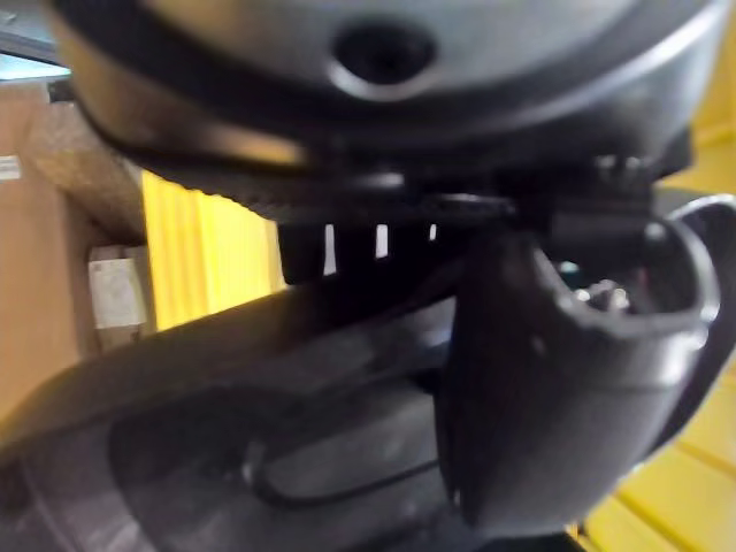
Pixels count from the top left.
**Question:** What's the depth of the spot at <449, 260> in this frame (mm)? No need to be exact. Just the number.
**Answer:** 90

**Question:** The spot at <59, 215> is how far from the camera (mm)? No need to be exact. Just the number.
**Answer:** 468

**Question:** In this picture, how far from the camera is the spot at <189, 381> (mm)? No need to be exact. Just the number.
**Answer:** 76

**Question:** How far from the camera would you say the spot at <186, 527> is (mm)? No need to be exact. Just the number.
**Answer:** 87

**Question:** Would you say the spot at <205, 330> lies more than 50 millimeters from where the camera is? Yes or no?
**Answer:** Yes.

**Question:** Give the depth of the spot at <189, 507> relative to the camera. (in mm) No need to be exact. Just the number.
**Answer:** 87

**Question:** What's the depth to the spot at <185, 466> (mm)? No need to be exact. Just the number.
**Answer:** 84

